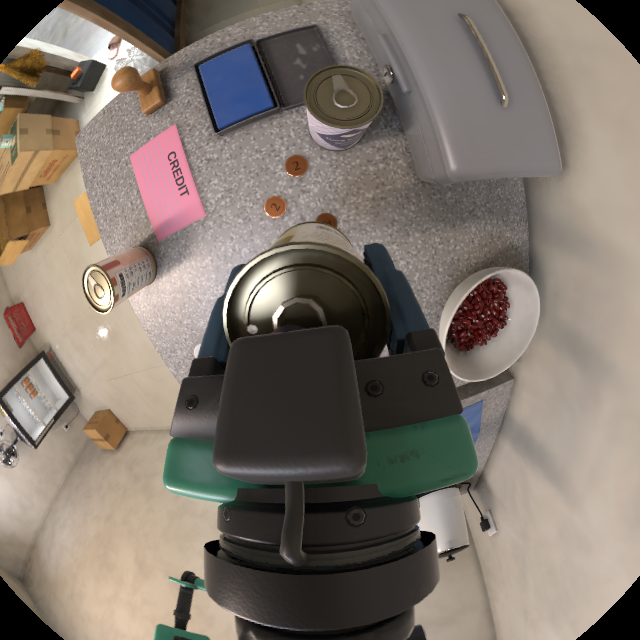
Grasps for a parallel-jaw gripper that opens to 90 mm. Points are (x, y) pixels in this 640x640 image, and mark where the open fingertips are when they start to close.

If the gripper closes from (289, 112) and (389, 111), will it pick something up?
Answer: Yes

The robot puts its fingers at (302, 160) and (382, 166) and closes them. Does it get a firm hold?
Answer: No

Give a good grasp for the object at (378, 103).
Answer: [[292, 101], [386, 121]]

